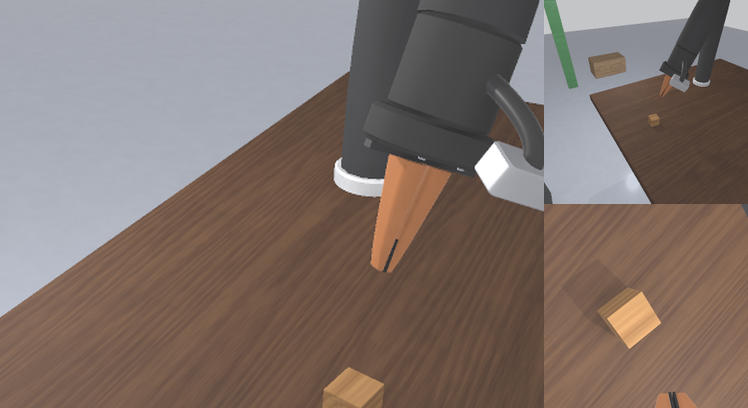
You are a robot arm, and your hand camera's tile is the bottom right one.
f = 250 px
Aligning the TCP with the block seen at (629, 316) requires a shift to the left.
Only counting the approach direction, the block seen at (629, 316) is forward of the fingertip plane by 3.6 in.
